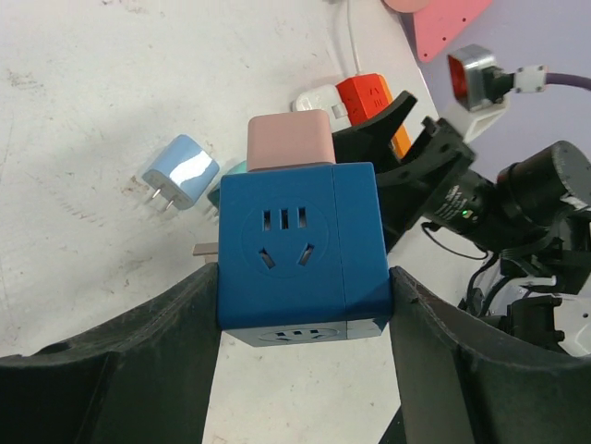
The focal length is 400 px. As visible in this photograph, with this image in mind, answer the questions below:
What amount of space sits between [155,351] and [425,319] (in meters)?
0.061

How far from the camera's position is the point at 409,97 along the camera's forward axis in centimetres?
35.4

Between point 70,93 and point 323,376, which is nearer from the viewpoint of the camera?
point 70,93

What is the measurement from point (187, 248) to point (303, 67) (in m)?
0.278

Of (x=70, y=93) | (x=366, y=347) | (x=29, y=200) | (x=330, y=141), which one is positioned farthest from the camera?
(x=366, y=347)

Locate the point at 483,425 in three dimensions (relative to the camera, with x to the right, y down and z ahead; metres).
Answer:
(0.029, 0.032, 0.059)

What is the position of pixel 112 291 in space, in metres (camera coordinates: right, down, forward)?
(-0.127, 0.049, 0.285)

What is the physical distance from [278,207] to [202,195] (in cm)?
22.1

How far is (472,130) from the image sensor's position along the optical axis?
0.300 metres

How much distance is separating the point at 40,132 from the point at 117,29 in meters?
0.114

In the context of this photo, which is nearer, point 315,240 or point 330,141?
point 315,240

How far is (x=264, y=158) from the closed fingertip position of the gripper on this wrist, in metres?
0.059

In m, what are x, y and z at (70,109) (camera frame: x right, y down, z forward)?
(-0.160, -0.080, 0.294)

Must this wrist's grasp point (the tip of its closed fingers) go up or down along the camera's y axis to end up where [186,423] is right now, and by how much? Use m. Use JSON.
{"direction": "down", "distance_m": 0.035}

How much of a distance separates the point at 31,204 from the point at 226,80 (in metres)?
0.212

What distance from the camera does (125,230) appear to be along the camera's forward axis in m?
0.301

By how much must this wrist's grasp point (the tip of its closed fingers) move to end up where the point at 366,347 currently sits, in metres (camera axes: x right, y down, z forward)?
(0.077, 0.124, 0.302)

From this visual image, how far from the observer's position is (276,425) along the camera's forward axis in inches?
13.77

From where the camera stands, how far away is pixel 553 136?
2.229ft

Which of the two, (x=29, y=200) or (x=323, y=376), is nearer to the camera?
(x=29, y=200)

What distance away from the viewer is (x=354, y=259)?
133 millimetres

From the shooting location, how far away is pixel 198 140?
1.181 ft

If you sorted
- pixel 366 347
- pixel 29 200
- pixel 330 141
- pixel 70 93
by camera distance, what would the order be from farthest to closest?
pixel 366 347, pixel 70 93, pixel 29 200, pixel 330 141

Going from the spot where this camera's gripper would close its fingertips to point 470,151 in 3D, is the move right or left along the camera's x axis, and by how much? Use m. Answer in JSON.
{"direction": "right", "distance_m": 0.114}

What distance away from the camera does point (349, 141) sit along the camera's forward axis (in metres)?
0.367

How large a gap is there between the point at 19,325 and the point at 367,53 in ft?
1.792

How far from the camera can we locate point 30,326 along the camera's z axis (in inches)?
9.83
